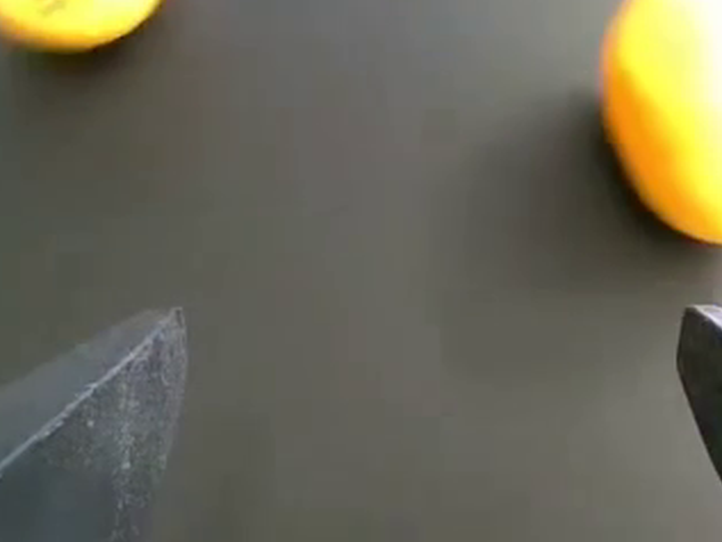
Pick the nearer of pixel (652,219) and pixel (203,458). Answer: Pixel (203,458) sits closer.
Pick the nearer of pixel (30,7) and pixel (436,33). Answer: Pixel (30,7), it seems.
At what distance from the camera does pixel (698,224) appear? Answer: Pixel (698,224) sits about 18.7 centimeters away.
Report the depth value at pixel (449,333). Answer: About 19.4 centimeters.
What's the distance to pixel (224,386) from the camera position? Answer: Close to 18.2 centimeters.
